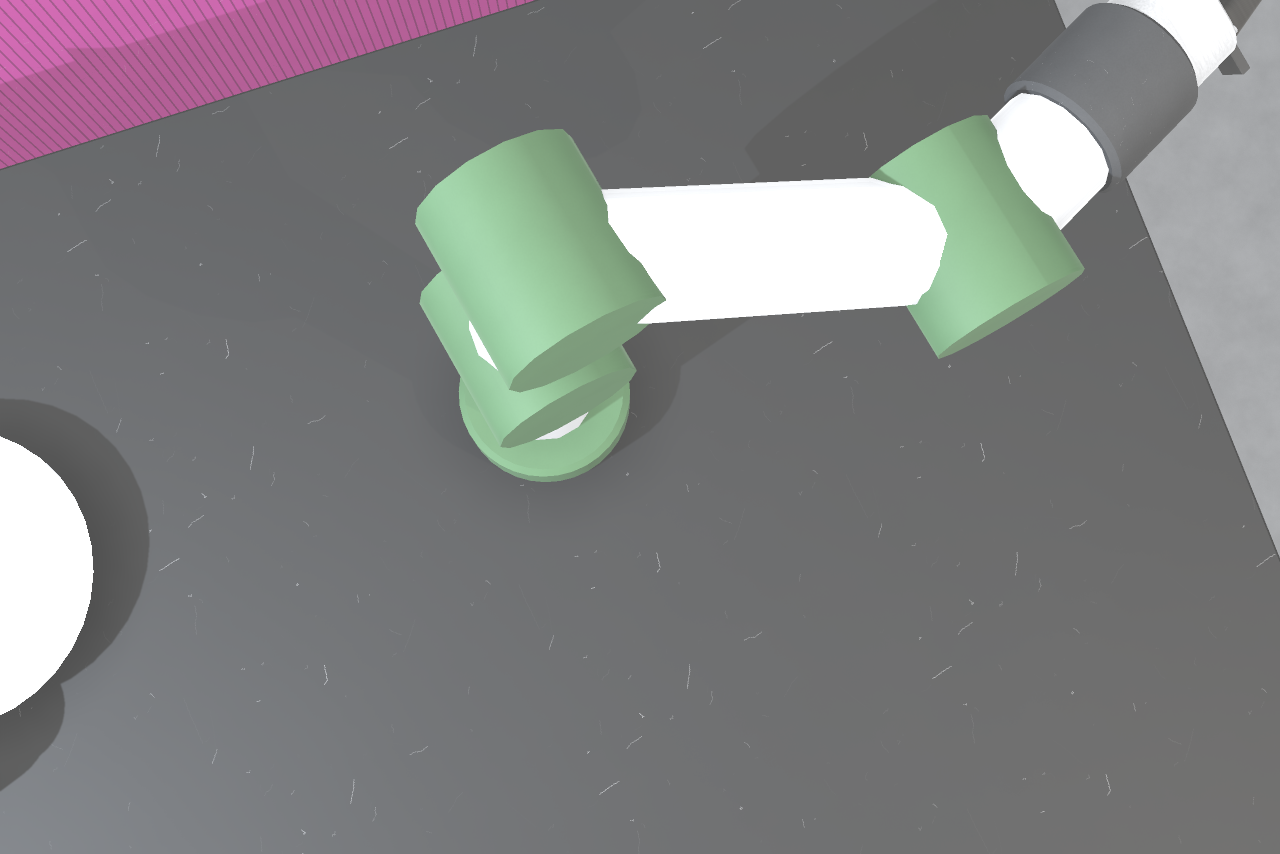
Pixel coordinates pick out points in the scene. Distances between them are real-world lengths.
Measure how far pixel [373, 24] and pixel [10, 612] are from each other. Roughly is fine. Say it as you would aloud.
Twenty-eight inches.
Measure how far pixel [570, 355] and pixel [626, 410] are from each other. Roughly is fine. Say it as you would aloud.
Eleven inches.
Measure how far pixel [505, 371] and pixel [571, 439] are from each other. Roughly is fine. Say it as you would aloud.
Eleven inches.
